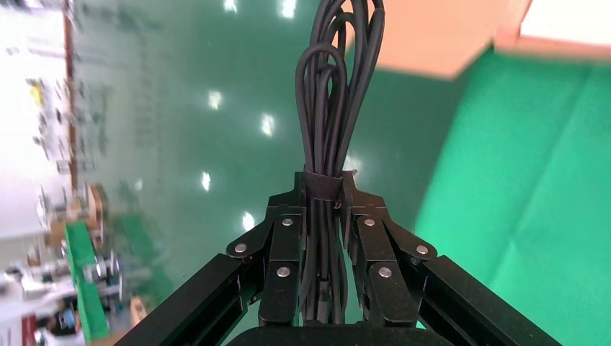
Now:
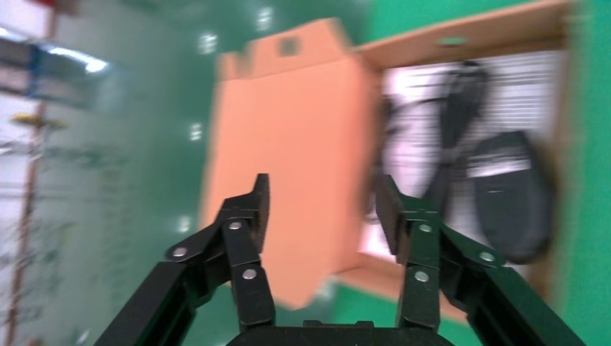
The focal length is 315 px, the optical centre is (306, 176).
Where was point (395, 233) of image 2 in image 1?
on the gripper
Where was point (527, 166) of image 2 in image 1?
out of view
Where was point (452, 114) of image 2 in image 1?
out of view
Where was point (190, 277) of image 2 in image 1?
on the gripper
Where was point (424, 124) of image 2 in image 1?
out of view
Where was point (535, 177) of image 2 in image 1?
out of view
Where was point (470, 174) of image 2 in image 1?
out of view
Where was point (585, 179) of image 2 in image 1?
out of view
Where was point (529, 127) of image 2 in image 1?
out of view
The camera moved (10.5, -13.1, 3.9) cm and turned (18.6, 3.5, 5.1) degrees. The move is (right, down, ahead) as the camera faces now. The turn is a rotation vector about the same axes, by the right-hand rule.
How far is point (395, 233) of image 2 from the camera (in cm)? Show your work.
Match in image 1: it moves with the camera, so can't triangulate
Estimated depth ≈ 13.5 cm
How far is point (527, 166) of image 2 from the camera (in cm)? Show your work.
Match in image 1: out of view, so can't triangulate
Estimated depth ≈ 25.2 cm
